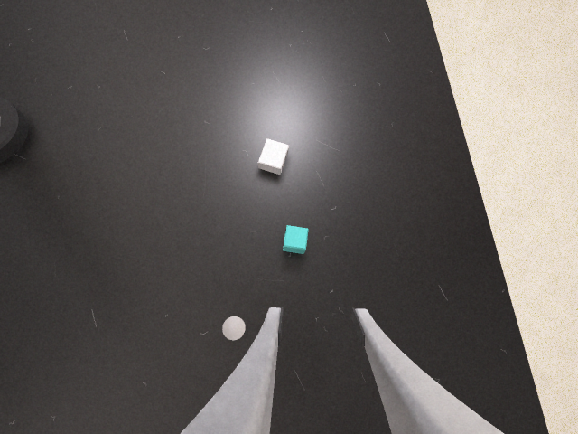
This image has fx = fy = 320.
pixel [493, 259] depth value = 39 cm
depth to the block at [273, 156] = 39 cm
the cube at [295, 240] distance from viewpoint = 36 cm
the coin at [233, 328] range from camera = 34 cm
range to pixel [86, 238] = 36 cm
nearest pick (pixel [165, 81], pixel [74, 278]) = pixel [74, 278]
